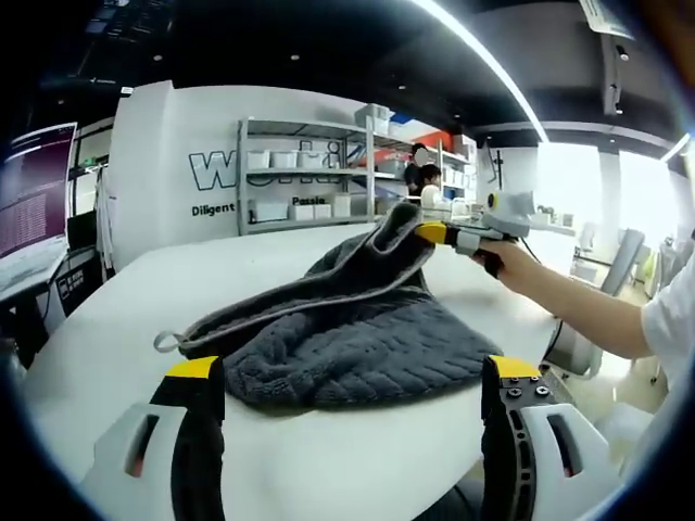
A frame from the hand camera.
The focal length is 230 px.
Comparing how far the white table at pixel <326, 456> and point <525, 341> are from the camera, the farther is point <525, 341>.
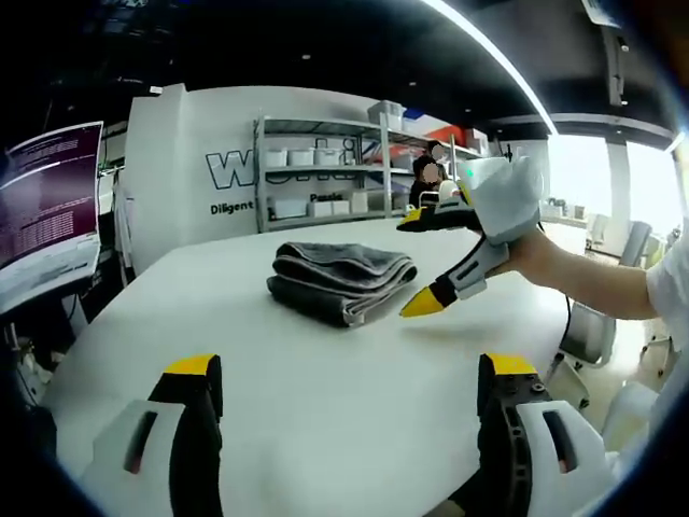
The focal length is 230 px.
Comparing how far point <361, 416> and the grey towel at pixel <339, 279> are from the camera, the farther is the grey towel at pixel <339, 279>.
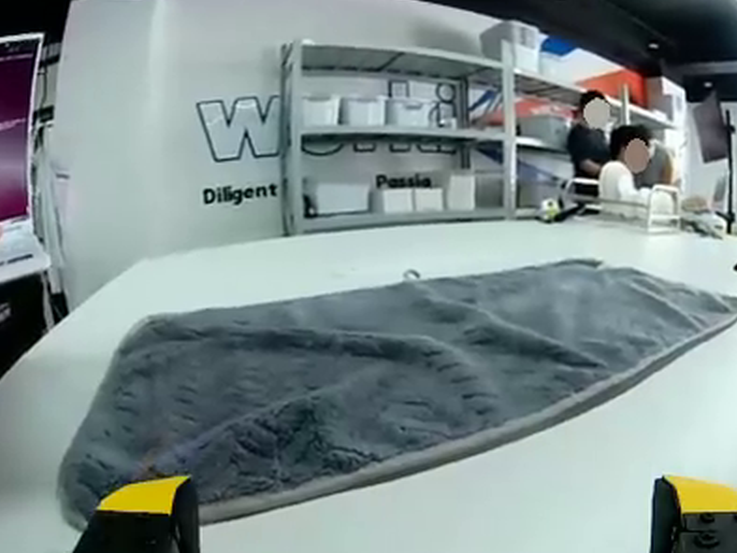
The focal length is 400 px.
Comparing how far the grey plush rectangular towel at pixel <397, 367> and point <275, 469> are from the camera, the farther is the grey plush rectangular towel at pixel <397, 367>.
